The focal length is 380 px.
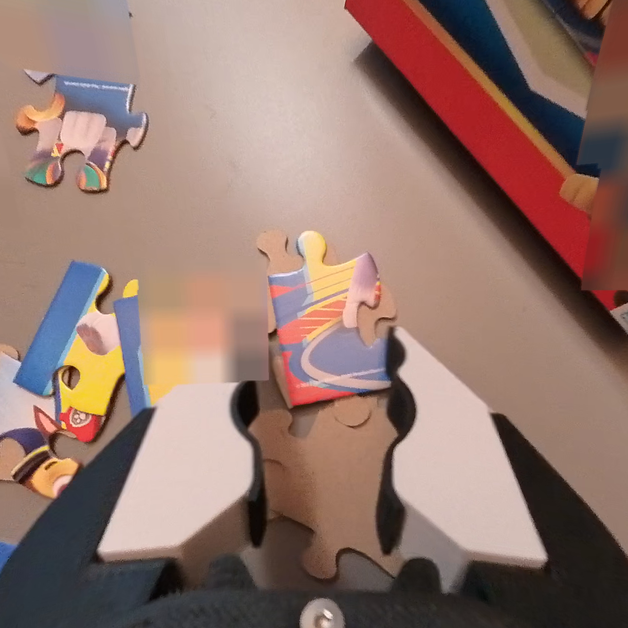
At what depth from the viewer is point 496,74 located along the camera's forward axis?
0.443 ft

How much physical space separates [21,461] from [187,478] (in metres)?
0.138

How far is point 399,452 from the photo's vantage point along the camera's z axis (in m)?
0.076

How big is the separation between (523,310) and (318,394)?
0.290ft

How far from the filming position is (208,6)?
8.19 inches

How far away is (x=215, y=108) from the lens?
0.194 m

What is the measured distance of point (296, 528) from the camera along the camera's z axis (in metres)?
0.141

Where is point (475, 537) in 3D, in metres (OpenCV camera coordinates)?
(0.027, 0.038, 0.059)

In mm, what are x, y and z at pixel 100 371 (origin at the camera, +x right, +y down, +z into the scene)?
(-92, 26, 166)

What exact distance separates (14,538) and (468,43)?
25.8 centimetres

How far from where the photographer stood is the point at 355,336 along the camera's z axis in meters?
0.154

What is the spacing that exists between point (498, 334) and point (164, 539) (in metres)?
0.136

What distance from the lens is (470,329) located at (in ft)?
0.496

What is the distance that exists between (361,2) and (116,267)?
15.1 cm

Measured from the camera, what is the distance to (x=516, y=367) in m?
0.145

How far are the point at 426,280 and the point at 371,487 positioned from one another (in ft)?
0.284

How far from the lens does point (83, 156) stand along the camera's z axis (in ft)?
0.646

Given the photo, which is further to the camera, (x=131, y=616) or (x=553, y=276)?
(x=553, y=276)

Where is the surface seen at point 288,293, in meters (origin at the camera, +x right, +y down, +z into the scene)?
(-0.011, -0.007, 0.164)
